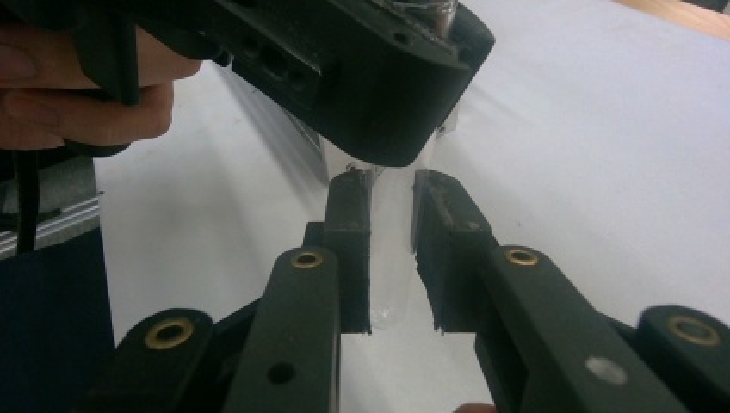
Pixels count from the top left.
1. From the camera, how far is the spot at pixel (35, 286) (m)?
Looks like 0.246 m.
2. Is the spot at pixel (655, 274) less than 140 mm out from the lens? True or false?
false
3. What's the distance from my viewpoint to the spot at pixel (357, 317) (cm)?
8.1 cm from the camera.
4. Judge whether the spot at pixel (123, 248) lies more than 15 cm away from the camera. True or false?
true
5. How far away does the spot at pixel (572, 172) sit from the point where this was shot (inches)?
Looks like 9.1 in.
